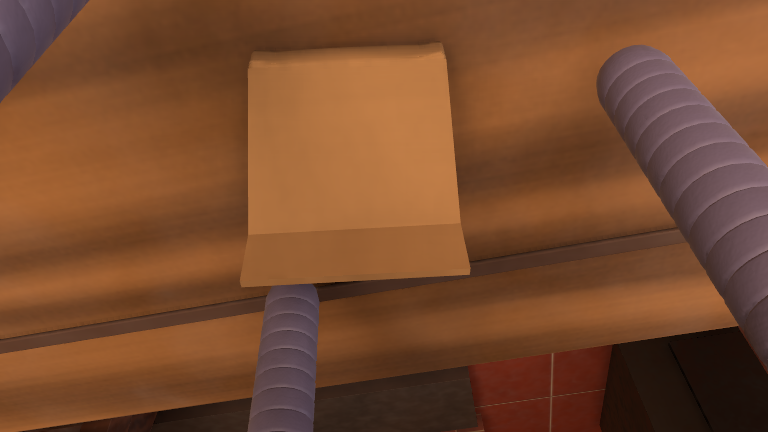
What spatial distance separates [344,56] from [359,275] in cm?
5.7

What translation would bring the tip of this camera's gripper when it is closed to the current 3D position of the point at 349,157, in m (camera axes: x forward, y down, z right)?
(-0.007, 0.011, 0.000)

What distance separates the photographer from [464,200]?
0.183 meters

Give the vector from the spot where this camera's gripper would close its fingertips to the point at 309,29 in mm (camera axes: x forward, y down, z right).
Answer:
(2, -23, -11)

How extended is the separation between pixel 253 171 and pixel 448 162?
0.153 ft

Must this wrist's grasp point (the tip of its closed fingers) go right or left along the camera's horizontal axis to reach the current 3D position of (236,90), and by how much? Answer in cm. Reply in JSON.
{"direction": "left", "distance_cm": 3.3}

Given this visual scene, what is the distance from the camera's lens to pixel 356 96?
13.5cm

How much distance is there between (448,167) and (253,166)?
0.153 ft

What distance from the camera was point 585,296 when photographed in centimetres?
22.2

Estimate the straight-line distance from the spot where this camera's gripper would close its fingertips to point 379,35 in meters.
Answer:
0.023

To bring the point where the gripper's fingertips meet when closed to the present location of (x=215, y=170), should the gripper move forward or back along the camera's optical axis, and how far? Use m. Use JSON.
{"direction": "forward", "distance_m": 0.031}

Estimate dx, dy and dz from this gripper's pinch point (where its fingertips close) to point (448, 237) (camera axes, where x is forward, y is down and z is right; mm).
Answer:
(-13, 30, 23)

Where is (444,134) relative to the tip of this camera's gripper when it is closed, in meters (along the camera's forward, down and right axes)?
(-0.005, 0.005, 0.023)

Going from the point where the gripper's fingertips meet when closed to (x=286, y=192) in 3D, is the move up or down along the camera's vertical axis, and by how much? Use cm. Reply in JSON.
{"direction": "down", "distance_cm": 1.9}

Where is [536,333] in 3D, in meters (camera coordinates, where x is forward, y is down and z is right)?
(0.238, 0.051, 0.066)

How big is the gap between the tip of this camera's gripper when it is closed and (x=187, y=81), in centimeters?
4.8

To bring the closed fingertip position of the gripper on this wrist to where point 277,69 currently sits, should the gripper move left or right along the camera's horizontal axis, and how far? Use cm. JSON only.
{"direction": "left", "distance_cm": 1.9}

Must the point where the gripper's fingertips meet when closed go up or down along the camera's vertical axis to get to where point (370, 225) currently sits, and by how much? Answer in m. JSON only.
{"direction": "down", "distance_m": 0.027}

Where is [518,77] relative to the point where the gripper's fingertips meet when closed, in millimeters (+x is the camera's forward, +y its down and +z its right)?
(14, -14, 45)

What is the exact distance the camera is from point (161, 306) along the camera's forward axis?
0.213 meters
